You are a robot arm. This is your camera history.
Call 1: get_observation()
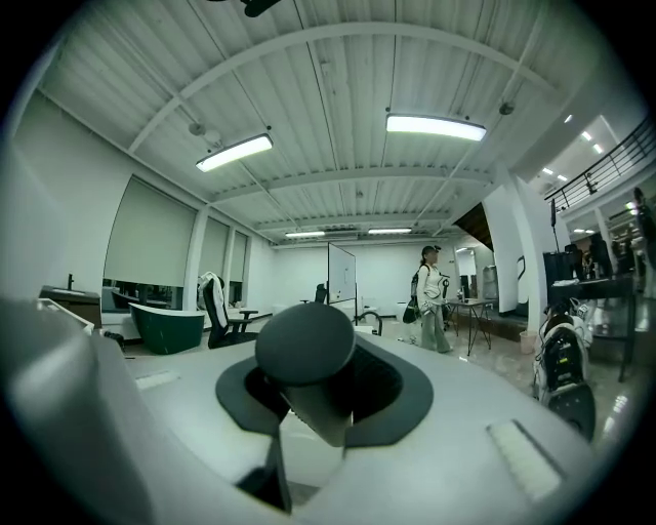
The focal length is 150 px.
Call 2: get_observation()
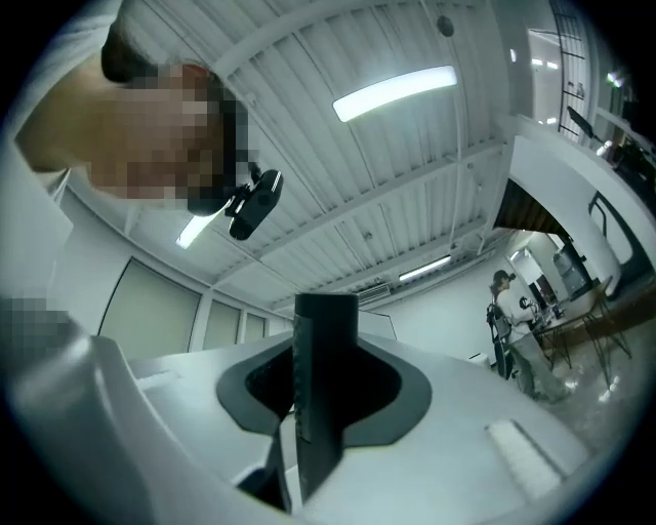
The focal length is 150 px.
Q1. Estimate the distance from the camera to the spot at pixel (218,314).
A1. Around 2.90 meters.

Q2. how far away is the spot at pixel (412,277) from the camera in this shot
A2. Around 3.83 meters.

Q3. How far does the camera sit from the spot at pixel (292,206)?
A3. Around 1.91 meters.

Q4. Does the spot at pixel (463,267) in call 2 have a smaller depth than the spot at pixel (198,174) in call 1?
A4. No.

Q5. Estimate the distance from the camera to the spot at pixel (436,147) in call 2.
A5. Around 1.44 meters.

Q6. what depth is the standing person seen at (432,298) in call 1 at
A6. Around 1.82 meters.

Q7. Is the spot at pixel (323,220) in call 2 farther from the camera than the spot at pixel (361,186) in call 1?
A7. No.

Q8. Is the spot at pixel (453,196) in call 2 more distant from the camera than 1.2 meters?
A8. Yes.

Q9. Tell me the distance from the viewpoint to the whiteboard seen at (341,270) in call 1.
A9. Around 2.58 meters.

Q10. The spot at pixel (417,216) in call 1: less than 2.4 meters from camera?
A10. No.

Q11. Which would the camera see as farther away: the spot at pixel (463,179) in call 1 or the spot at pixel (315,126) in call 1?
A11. The spot at pixel (463,179) in call 1.

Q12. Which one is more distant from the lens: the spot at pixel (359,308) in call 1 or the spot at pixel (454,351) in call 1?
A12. The spot at pixel (359,308) in call 1.

